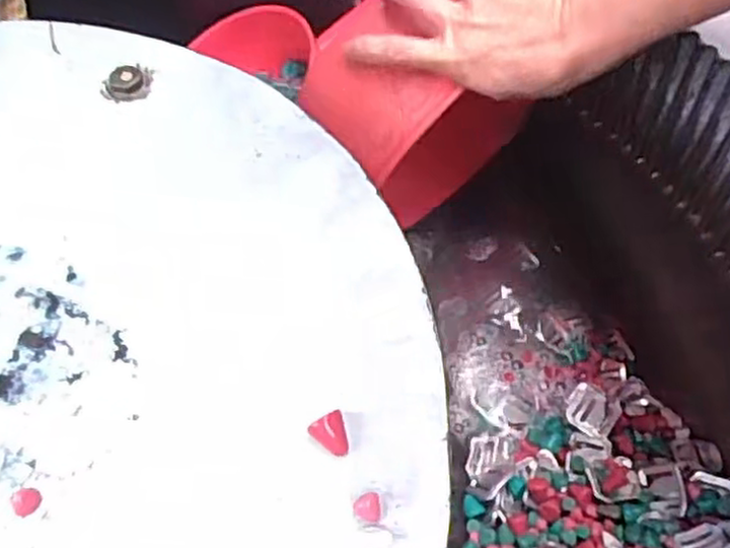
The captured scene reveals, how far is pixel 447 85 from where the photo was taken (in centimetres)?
44.3

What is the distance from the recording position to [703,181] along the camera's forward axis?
460 mm

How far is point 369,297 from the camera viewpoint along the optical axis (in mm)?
314

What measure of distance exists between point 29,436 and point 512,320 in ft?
1.285

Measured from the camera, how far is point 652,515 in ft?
1.515

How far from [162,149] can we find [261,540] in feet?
0.650

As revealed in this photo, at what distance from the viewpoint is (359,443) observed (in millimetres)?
282

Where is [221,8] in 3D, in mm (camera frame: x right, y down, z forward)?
(-126, -234, 654)

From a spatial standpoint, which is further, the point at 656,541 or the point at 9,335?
the point at 656,541

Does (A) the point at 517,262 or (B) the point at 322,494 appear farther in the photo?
(A) the point at 517,262

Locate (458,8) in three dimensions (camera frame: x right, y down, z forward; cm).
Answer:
(5.5, -15.4, 42.1)

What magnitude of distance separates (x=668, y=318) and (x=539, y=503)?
0.668ft

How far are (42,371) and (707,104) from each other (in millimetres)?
385

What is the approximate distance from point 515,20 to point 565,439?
29.5cm

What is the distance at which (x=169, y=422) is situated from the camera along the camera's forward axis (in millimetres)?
293

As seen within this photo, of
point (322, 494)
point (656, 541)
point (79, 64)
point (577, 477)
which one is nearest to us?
point (322, 494)

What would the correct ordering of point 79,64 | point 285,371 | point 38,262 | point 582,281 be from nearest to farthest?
point 285,371 < point 38,262 < point 79,64 < point 582,281

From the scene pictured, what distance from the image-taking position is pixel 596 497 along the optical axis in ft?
1.573

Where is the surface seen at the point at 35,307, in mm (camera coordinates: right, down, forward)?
(-141, 15, 325)

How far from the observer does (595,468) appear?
19.36 inches

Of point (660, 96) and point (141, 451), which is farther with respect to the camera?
point (660, 96)

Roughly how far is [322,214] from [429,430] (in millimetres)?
113

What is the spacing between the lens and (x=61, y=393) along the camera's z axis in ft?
0.994
